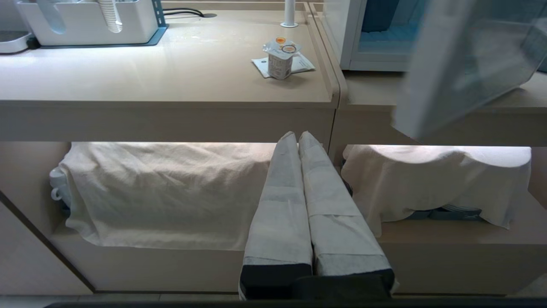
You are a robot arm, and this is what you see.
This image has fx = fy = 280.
Question: Is the point at (x=68, y=124) out past 100 centimeters from the camera?
Answer: No.

Question: Is the point at (x=238, y=185) out past 50 centimeters from the camera?
Answer: Yes.

Question: Is the point at (x=242, y=220) out past 100 centimeters from the camera?
Answer: No.

Question: Is the point at (x=180, y=39) out past 52 centimeters from the camera?
Answer: Yes.

Question: Is the point at (x=188, y=232) out past 37 centimeters from the camera?
Answer: Yes.

